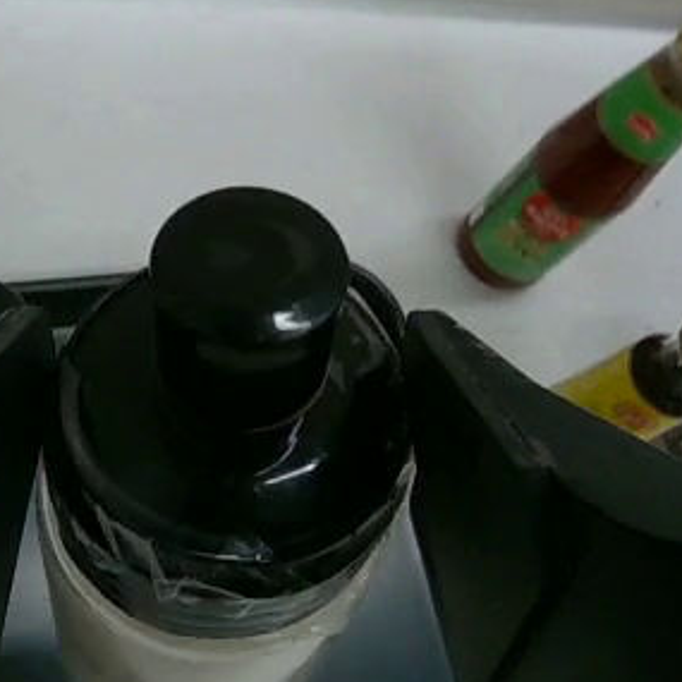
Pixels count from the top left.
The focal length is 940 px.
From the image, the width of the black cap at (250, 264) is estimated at 2.1 centimeters.
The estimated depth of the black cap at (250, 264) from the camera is 10.9 centimeters.
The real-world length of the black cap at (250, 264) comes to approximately 3.0 centimeters.
